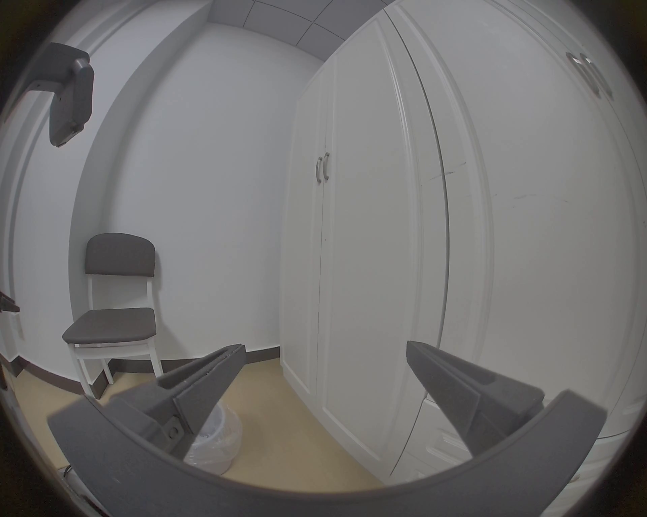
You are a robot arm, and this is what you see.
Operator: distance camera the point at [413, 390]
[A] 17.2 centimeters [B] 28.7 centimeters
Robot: B
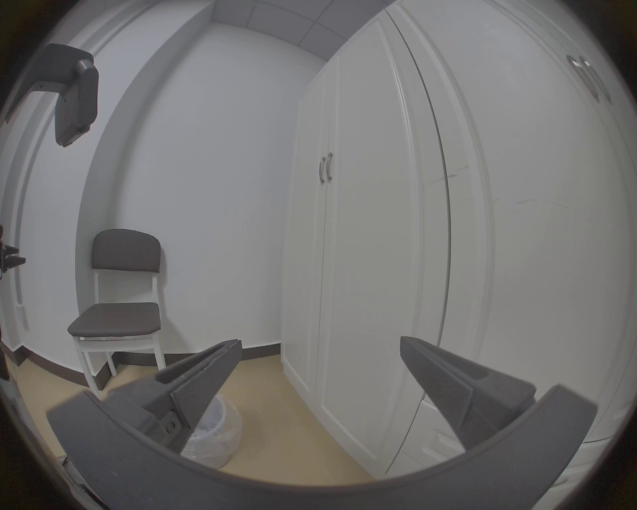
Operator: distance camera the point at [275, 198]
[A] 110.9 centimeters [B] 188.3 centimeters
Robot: A
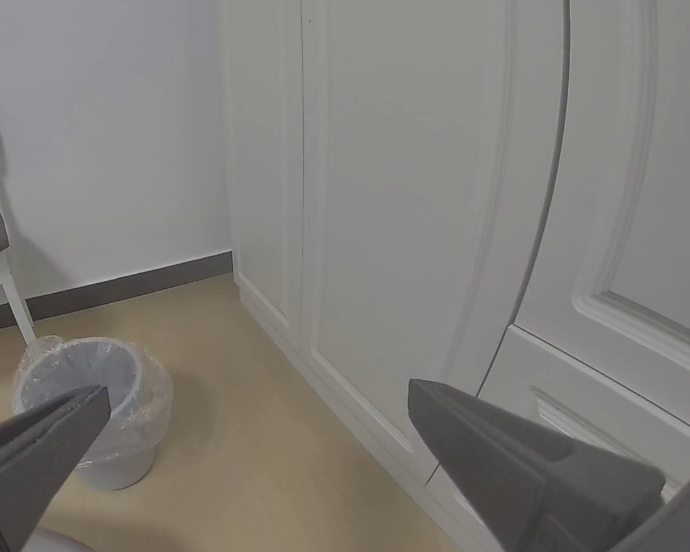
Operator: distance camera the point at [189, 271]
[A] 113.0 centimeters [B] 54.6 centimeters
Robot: A
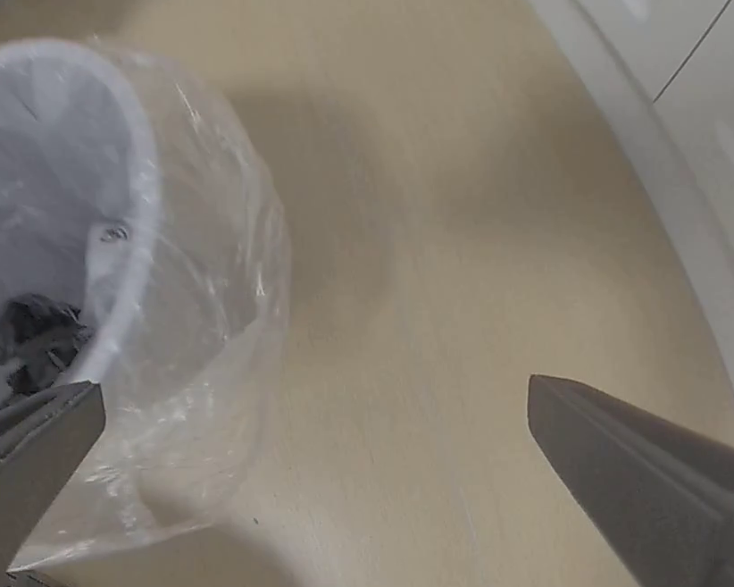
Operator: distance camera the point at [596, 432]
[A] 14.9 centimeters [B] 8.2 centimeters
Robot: B
